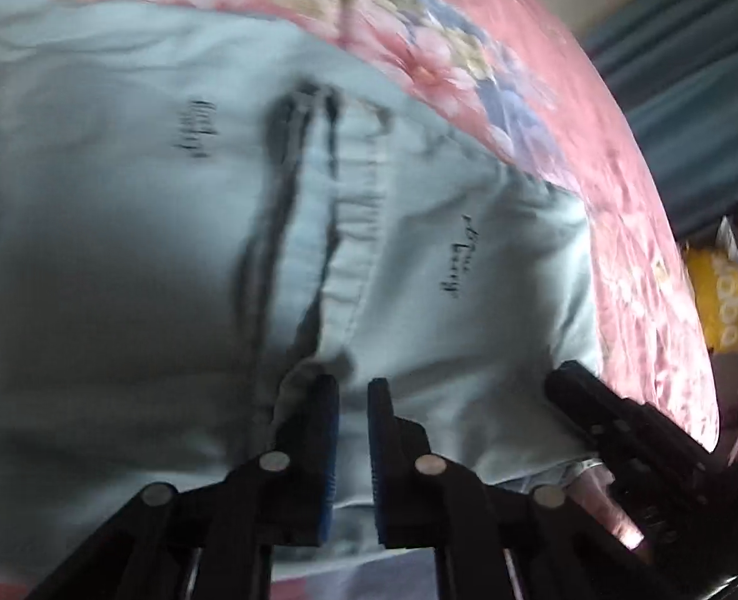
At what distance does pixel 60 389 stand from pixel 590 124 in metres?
0.622

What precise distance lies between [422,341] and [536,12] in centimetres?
83.1

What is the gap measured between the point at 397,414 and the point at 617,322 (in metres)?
0.266

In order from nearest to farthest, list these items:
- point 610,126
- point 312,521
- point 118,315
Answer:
point 312,521 → point 118,315 → point 610,126

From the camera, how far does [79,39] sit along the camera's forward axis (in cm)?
8.1

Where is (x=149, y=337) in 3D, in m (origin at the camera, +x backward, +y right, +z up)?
(-0.092, -0.060, -0.011)

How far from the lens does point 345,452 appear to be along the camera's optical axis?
0.117 meters

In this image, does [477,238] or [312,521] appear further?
[477,238]

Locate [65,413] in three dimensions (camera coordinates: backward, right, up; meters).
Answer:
(-0.072, -0.078, -0.030)

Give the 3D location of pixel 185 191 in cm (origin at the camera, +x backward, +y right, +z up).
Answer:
(-10.6, -5.7, 3.4)

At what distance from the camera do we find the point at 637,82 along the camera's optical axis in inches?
66.90

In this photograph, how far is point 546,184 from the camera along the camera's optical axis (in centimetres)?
21.5

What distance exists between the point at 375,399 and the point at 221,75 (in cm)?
13.1

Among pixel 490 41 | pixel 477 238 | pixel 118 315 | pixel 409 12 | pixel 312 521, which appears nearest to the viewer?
pixel 312 521

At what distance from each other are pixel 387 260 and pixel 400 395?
5.0 cm

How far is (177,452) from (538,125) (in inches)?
15.18

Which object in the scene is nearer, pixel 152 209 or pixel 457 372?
pixel 152 209

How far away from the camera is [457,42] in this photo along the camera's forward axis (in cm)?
27.4

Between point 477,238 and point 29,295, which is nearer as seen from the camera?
point 29,295

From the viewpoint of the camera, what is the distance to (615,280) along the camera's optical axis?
319 mm

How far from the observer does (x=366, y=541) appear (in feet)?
0.355

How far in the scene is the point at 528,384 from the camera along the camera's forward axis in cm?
17.5

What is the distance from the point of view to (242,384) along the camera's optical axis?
0.347 feet
